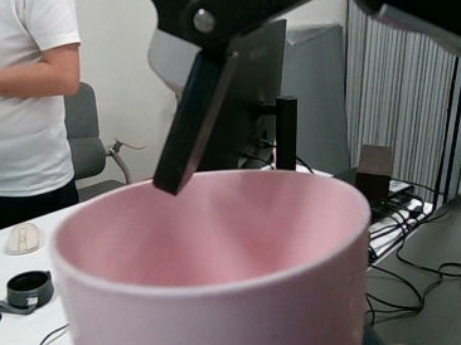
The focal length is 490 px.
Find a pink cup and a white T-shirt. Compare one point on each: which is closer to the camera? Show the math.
Pink cup: pixel (212, 297), depth ~ 8.1 cm
White T-shirt: pixel (8, 144), depth ~ 115.2 cm
Comparison: 8.1 < 115.2
Answer: pink cup
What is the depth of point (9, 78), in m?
1.09
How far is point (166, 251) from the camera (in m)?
0.14
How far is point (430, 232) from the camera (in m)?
1.13
